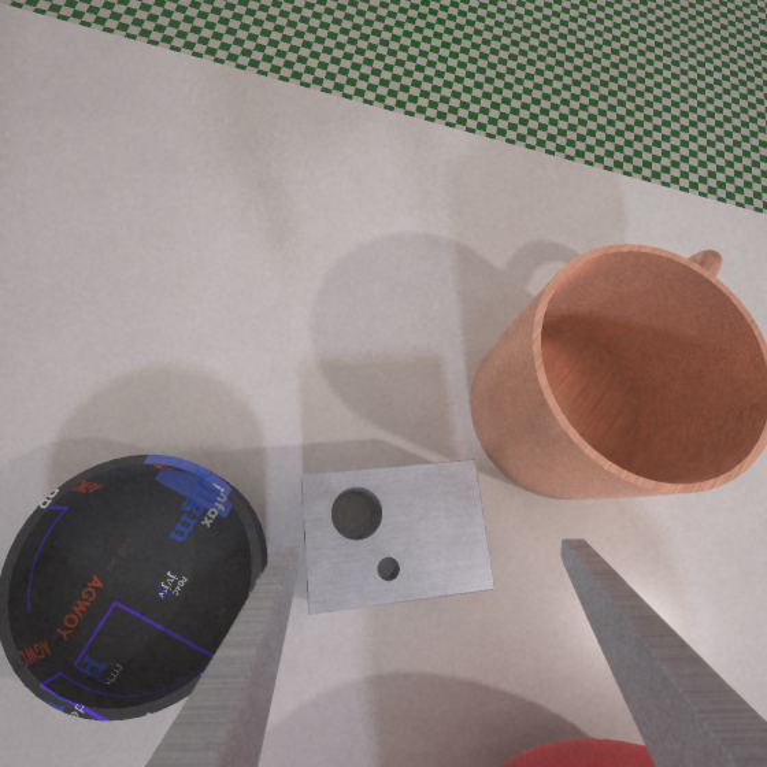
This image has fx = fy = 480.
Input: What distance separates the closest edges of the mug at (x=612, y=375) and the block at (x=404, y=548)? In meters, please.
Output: 0.019
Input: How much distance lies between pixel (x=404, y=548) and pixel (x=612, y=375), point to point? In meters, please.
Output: 0.153
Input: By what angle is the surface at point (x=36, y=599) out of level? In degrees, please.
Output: 89
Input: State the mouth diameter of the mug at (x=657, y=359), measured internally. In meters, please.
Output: 0.092
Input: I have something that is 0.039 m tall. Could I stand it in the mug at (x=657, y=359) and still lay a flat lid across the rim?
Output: Yes
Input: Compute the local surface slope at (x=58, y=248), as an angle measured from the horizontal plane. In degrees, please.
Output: 0
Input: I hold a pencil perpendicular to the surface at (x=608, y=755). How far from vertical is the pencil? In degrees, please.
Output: 85
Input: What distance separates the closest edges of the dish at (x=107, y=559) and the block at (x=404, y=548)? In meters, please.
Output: 0.017
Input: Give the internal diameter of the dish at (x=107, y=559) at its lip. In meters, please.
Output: 0.085
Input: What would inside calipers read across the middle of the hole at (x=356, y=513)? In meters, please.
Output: 0.020
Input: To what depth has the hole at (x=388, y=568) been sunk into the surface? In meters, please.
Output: 0.014
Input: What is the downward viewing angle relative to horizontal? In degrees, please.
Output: 71
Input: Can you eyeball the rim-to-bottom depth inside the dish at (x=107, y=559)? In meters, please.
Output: 0.023
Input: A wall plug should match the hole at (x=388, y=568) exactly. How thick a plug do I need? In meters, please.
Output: 0.009
